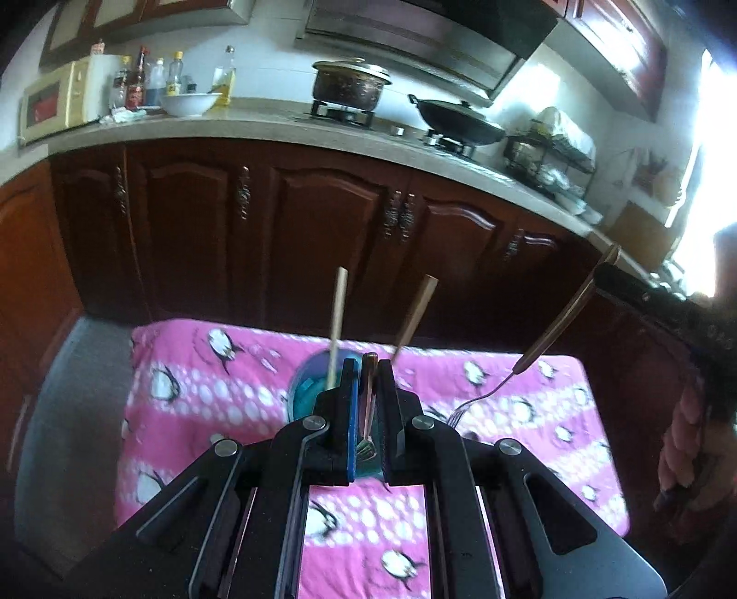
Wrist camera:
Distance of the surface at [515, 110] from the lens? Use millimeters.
About 982 mm from the camera.
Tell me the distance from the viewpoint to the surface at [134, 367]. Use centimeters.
Roughly 30.7 cm.
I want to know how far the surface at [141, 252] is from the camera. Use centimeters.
Roughly 67.2 cm from the viewpoint.
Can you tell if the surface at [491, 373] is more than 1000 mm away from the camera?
nope
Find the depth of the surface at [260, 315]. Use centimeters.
Depth: 91.0 cm.
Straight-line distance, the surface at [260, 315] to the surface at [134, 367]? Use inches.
About 23.8 in apart.
